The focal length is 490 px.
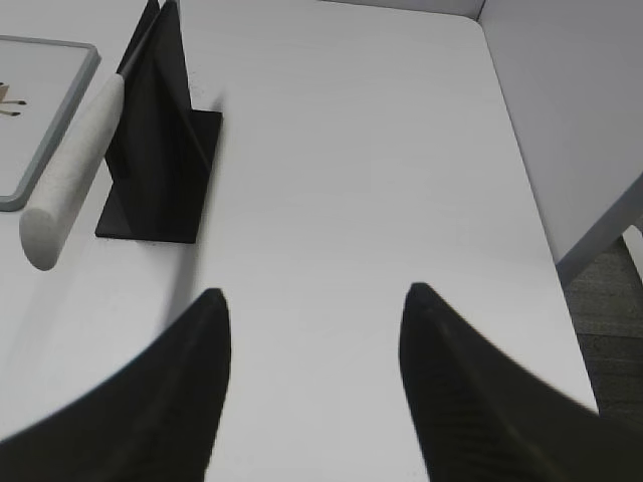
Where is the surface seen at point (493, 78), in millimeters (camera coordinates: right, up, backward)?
(197, 166, -573)

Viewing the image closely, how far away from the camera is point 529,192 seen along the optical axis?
472mm

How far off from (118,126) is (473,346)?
0.28m

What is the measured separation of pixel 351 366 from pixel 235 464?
9.9cm

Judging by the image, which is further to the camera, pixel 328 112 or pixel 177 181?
pixel 328 112

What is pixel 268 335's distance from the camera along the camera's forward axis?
0.36 m

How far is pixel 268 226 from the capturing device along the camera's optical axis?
417 millimetres

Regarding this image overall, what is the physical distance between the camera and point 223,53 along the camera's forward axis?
0.55 metres

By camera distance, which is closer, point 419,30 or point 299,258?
point 299,258

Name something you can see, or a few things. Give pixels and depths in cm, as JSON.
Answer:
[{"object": "handle", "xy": [72, 176], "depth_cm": 24.8}]

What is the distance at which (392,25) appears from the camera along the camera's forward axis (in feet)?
2.03

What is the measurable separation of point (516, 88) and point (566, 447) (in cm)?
53.2

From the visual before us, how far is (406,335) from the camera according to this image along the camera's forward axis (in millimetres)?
115

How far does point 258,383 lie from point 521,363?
194 mm

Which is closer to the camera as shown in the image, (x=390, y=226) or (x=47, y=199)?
(x=47, y=199)

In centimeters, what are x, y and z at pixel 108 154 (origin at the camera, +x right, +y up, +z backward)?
(-13.9, 4.4, -32.1)

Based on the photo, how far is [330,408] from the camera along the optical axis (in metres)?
0.34

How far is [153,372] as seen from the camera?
8.1cm
